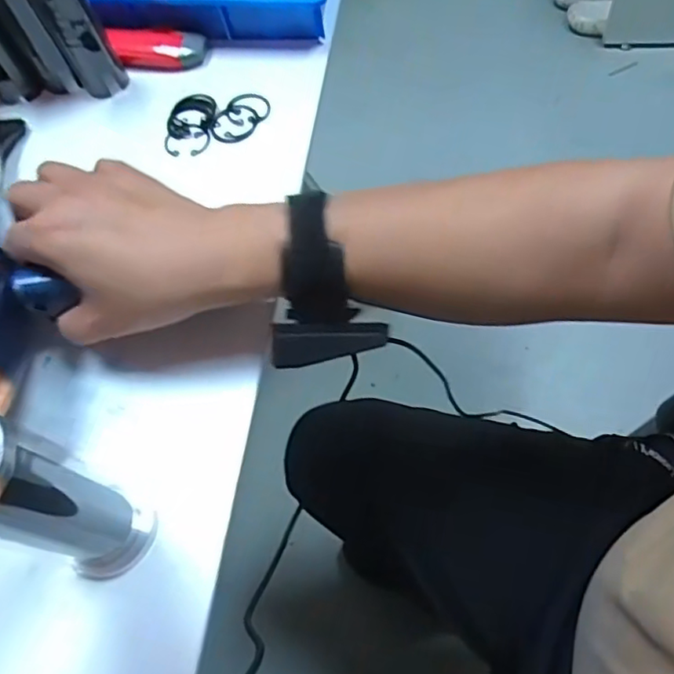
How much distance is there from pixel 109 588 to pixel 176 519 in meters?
0.047

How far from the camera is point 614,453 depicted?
0.507 meters

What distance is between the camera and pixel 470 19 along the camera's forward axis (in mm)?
1532

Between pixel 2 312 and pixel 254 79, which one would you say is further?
pixel 254 79

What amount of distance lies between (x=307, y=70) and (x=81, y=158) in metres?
0.198

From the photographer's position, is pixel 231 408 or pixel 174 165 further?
pixel 174 165

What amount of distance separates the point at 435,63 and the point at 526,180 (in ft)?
4.545

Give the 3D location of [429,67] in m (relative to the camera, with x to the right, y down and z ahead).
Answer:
(0.255, -0.712, 1.549)

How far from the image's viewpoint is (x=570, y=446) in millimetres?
542

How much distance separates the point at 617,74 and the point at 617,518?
1341mm

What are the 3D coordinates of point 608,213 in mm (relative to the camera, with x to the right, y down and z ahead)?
(149, -67, 304)

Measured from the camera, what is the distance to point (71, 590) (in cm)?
35.1

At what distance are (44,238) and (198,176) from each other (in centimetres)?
16.8

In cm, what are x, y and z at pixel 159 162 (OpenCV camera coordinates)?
(-13.4, -13.8, 49.7)

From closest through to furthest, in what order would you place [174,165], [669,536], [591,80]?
1. [669,536]
2. [174,165]
3. [591,80]

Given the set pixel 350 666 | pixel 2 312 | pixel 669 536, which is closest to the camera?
pixel 669 536

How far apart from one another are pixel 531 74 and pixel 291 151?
1249mm

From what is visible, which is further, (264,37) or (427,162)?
(427,162)

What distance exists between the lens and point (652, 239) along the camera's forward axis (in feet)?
0.963

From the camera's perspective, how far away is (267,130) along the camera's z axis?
0.500 metres

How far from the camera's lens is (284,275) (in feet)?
1.114

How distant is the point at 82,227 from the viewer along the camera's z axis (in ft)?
1.125

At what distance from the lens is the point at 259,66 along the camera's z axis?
52.9 cm
